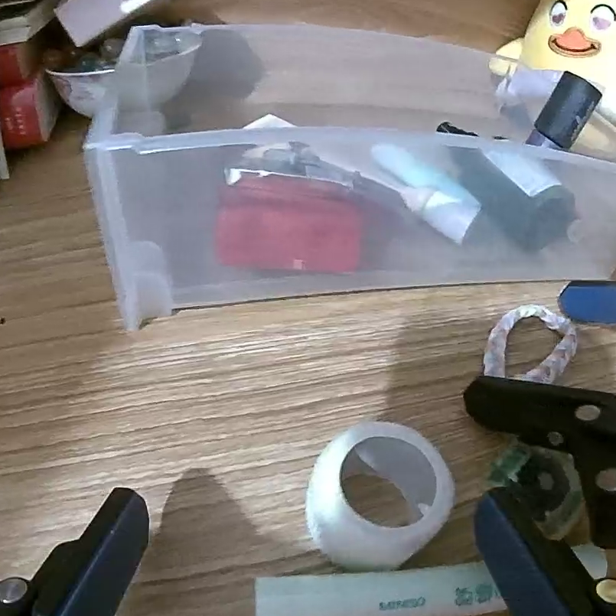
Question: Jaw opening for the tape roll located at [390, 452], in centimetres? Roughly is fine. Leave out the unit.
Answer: 4

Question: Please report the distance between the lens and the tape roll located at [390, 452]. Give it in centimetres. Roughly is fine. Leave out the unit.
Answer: 13

